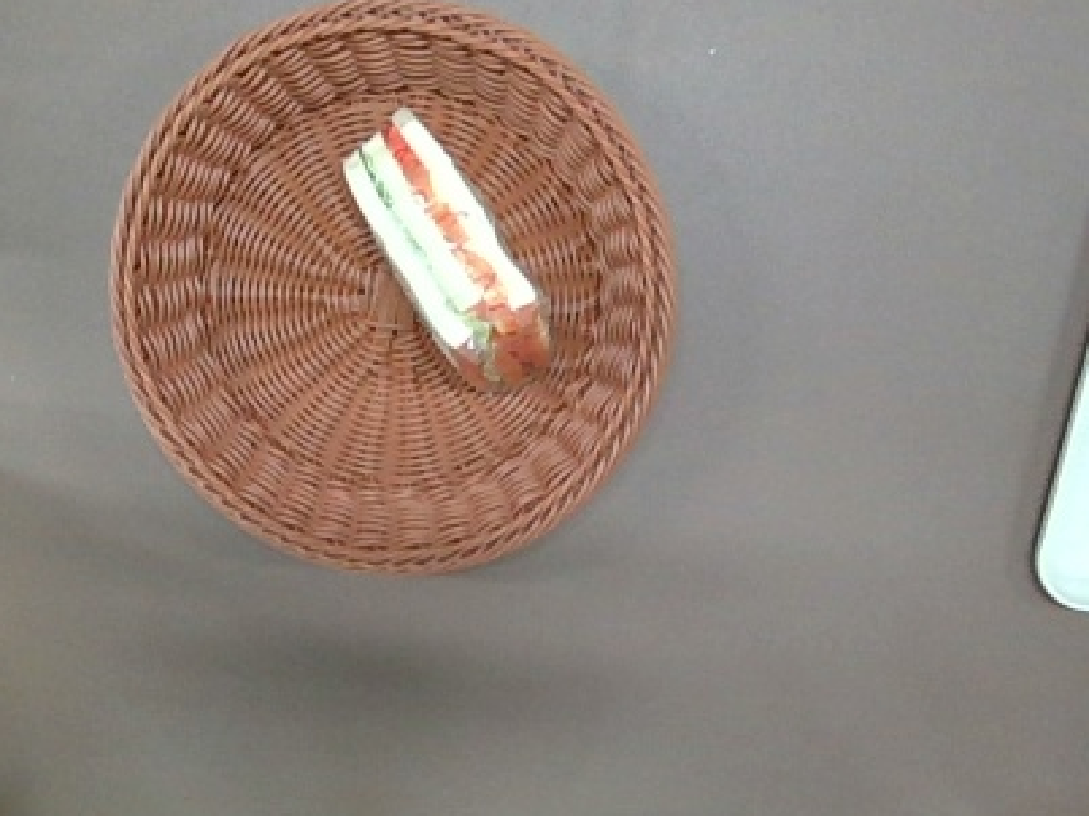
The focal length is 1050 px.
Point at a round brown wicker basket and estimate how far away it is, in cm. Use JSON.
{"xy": [298, 393], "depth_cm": 59.6}
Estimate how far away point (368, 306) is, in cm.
58.4
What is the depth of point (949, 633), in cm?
64.0
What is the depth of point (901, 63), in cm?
56.7
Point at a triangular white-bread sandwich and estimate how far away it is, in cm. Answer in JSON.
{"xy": [476, 303], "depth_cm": 47.0}
